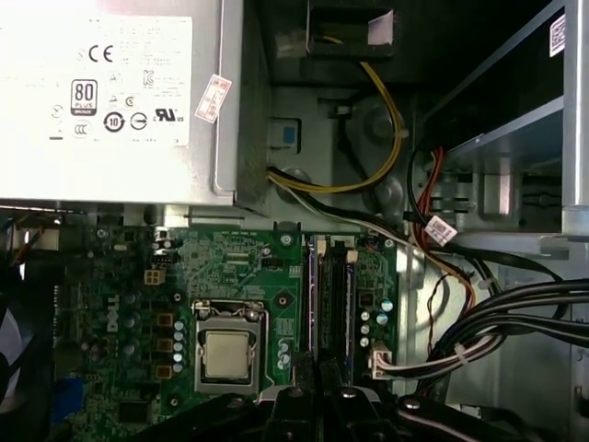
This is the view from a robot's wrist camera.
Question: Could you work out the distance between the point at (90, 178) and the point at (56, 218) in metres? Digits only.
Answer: 0.146

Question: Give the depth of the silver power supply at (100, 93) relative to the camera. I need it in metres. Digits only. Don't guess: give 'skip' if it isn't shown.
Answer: 0.119

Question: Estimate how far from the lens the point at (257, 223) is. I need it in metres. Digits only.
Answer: 0.267

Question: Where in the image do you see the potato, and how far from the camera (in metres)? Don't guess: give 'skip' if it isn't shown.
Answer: skip

